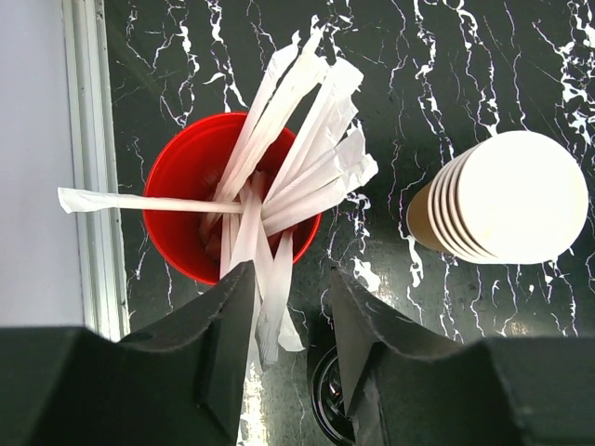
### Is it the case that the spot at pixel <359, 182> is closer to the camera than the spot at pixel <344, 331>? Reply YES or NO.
NO

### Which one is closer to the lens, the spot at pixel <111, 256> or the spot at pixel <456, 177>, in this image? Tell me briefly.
the spot at pixel <456, 177>

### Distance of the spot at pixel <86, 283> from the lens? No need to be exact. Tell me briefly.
Looks like 36 centimeters.

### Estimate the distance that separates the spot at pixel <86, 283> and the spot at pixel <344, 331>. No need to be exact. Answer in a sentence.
I'd say 34 centimeters.

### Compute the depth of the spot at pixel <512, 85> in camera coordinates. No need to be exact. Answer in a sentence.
The camera is 39 centimeters from the spot at pixel <512, 85>.

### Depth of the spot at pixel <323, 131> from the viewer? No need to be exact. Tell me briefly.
Close to 19 centimeters.

